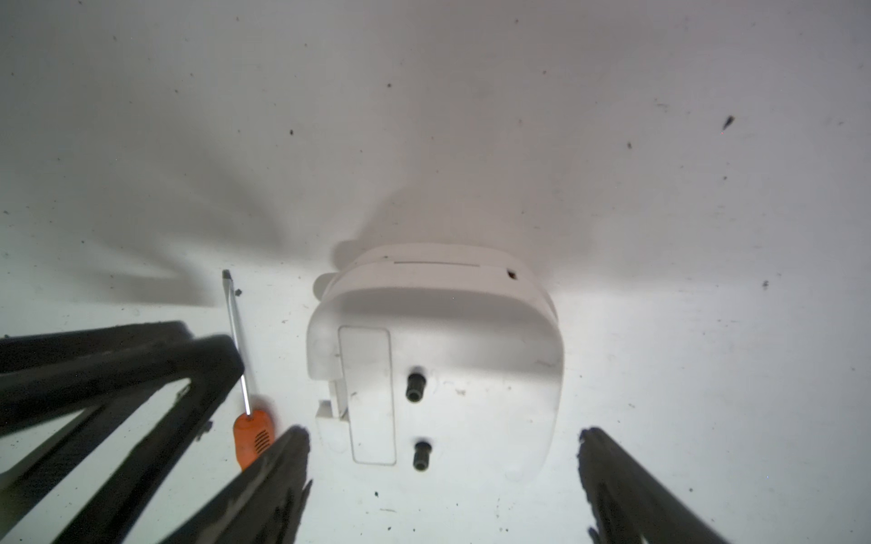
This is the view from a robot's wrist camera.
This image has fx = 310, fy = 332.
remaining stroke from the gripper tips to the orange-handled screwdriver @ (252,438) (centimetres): 4.1
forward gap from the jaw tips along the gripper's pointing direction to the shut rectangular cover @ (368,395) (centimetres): 1.7
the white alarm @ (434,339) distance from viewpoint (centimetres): 10.0
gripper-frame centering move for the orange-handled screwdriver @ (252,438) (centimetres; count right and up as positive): (-9.7, -5.5)
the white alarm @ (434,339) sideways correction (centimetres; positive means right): -0.2
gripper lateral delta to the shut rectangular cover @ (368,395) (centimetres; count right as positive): -2.6
